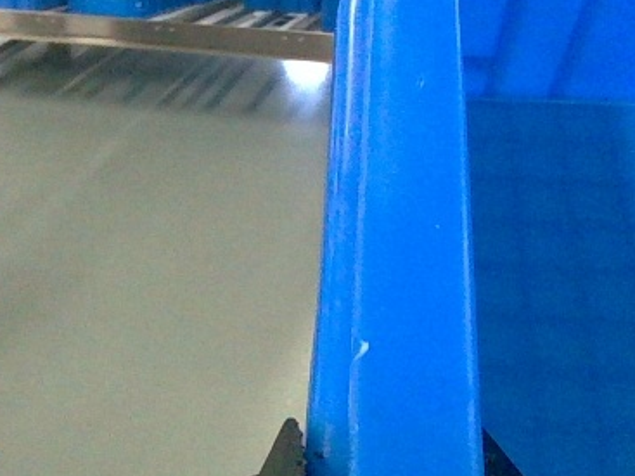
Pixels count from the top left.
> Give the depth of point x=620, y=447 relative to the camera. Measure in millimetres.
Approx. 232 millimetres.
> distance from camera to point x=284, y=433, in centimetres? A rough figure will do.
Approx. 9 centimetres.
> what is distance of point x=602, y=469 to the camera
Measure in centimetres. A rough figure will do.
Approx. 23 centimetres.
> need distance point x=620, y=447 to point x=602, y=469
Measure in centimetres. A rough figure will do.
Approx. 1 centimetre.
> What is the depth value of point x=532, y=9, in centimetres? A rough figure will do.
Approx. 26 centimetres.
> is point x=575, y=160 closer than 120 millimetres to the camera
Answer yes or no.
No.
